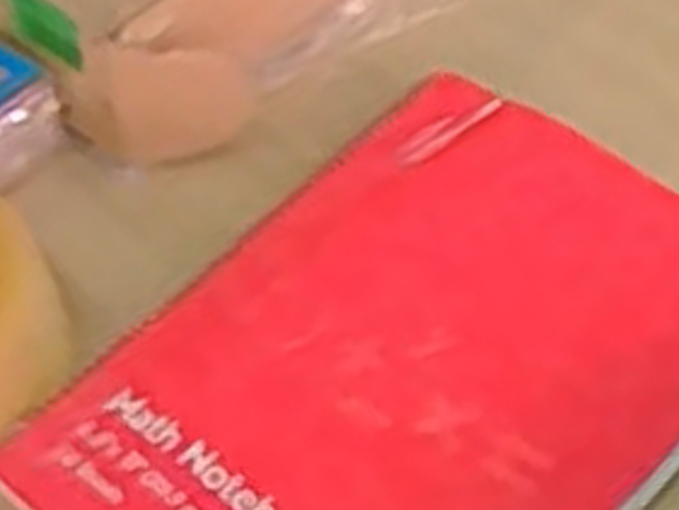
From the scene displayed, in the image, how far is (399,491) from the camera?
0.668 metres

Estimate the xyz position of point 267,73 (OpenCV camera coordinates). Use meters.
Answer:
(-0.034, -0.087, 0.841)

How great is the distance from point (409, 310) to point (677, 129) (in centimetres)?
16.8

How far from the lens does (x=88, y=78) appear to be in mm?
799

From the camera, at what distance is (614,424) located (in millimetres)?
671

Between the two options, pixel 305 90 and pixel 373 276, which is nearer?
pixel 373 276

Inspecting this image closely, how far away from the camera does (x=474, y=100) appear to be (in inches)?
31.31

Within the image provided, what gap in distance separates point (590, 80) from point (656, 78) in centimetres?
3.1

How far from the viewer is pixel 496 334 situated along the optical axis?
707mm

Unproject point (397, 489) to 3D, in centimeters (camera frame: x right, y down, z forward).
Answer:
(2.2, 9.0, 66.8)

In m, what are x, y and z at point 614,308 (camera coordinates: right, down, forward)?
(0.113, 0.022, 0.709)

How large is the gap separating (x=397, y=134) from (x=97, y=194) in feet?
0.481

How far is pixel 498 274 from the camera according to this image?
729 millimetres

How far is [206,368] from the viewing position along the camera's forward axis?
714 mm

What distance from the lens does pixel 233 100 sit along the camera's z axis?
79.2cm

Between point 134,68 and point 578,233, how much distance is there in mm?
209

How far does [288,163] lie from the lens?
0.849 m

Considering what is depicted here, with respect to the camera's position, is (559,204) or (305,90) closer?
(559,204)

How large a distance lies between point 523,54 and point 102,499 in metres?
0.305

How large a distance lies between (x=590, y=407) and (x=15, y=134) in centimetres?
30.6
